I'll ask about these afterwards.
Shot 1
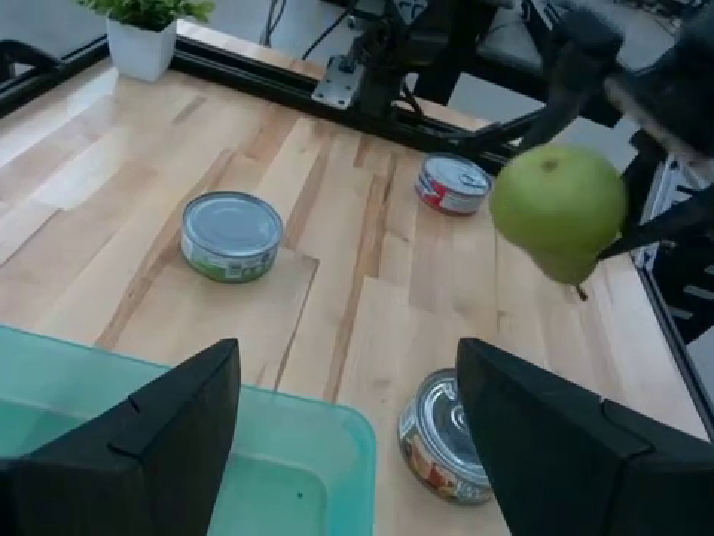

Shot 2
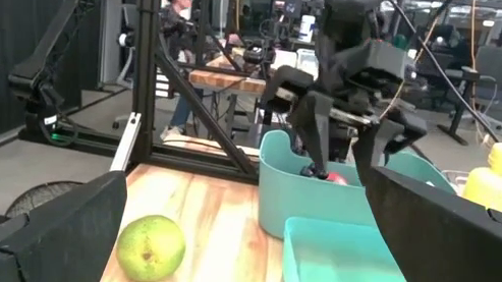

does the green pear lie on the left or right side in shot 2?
Left
